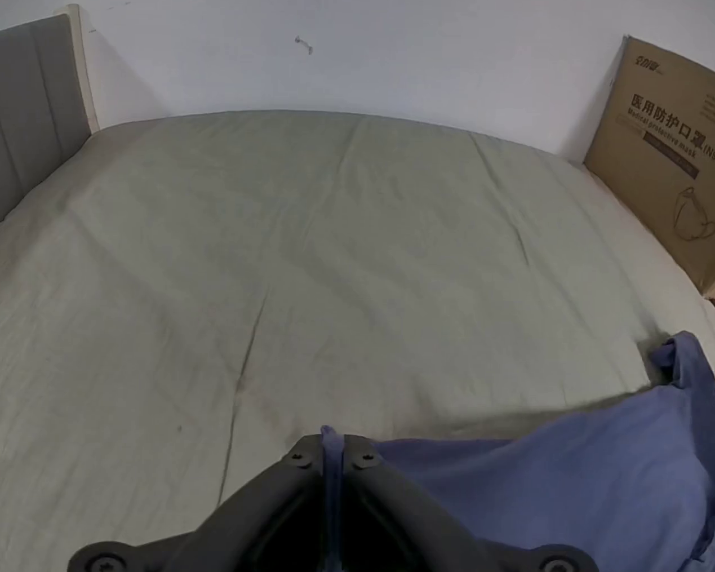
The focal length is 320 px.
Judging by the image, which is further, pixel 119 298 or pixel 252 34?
pixel 252 34

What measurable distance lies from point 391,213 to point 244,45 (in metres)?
0.600

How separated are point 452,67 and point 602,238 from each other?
1.784ft

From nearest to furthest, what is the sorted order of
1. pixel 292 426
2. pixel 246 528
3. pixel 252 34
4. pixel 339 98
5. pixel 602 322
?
pixel 246 528, pixel 292 426, pixel 602 322, pixel 252 34, pixel 339 98

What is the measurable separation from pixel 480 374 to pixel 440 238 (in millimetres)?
181

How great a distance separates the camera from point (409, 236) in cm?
36.3

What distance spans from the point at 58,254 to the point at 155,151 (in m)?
0.301

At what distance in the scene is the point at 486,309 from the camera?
11.75 inches

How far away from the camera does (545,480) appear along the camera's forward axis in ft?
0.562

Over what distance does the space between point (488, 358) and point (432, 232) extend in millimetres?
175

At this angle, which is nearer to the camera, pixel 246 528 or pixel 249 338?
pixel 246 528

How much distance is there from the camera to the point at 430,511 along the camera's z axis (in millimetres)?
63

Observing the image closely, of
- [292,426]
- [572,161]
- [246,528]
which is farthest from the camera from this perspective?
[572,161]

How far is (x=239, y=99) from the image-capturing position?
681 mm

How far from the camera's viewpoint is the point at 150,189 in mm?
383

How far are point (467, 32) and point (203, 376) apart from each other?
0.892 metres

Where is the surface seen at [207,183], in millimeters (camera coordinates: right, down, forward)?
(-209, -147, 404)

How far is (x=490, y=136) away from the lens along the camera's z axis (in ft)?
2.568

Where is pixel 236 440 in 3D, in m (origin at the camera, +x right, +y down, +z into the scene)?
(-0.078, 0.101, 0.182)

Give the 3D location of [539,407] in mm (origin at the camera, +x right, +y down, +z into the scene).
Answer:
(154, 99, 228)

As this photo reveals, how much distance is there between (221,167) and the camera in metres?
0.443

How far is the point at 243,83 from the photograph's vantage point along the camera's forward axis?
65.5 cm

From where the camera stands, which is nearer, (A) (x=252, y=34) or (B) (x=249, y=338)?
(B) (x=249, y=338)
